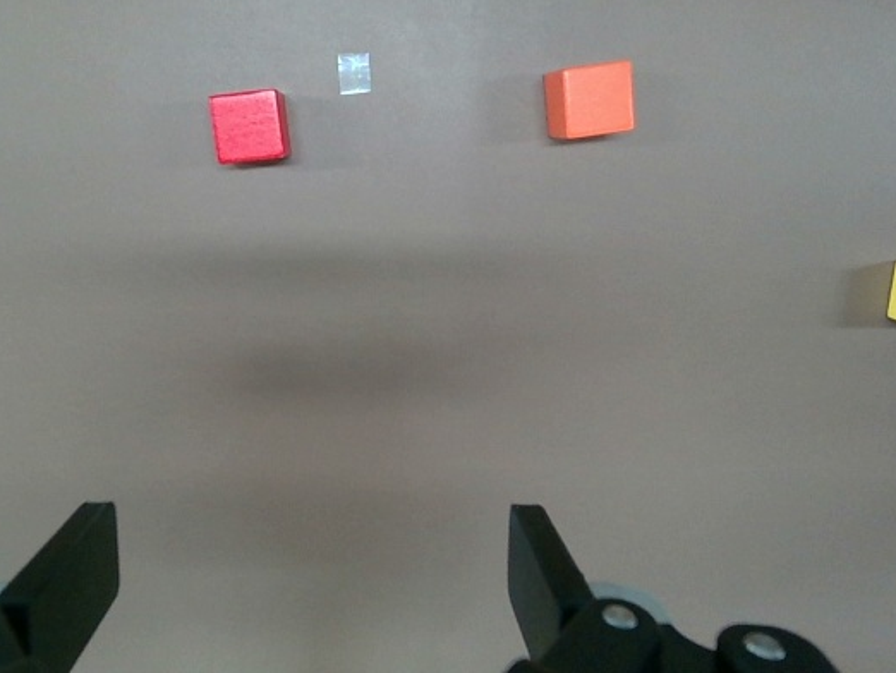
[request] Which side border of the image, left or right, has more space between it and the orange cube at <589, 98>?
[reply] Left.
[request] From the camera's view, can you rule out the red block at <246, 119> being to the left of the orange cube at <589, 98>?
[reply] No.
